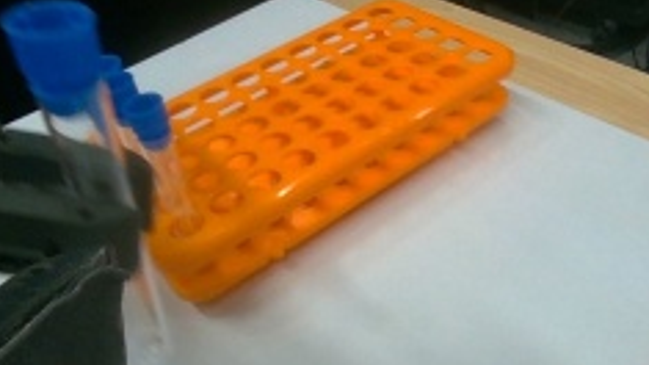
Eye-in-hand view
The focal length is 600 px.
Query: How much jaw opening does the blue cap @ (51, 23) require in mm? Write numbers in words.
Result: Sixteen millimetres.
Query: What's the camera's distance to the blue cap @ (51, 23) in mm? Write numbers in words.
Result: One hundred seventeen millimetres.
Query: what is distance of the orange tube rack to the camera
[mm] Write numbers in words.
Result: Three hundred twenty-eight millimetres.
